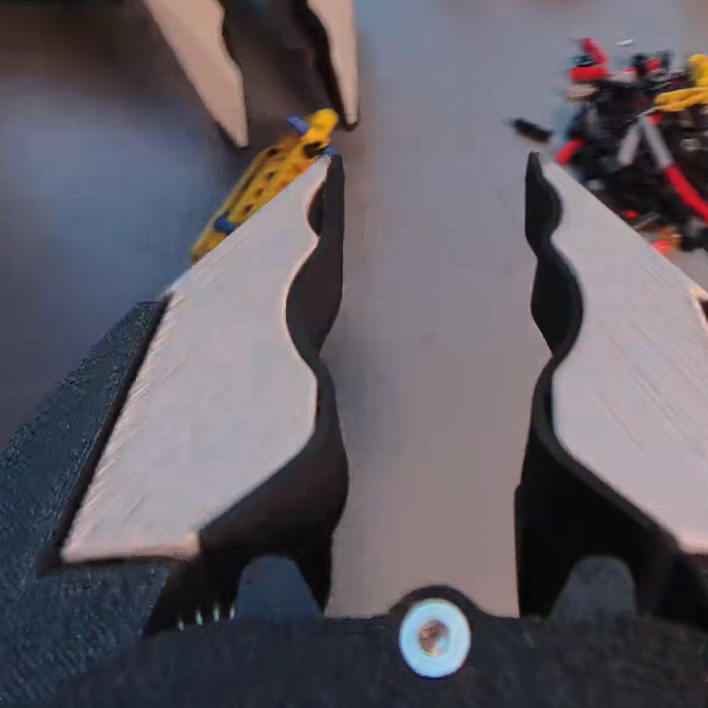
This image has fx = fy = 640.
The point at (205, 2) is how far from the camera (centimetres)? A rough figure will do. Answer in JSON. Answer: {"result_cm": 22}
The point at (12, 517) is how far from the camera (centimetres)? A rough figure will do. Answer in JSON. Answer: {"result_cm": 7}
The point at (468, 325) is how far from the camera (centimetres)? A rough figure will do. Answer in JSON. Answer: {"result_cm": 22}
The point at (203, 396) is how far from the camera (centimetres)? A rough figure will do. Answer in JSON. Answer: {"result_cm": 8}
